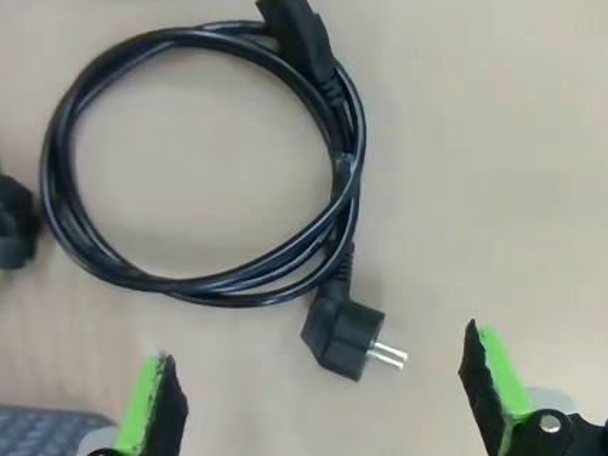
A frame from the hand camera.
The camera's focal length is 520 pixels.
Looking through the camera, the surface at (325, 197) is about 25.9 cm away.
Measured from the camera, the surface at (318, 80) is 23.0 cm away.
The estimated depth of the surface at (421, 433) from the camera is 28.2 cm.
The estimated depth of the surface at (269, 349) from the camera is 27.2 cm.
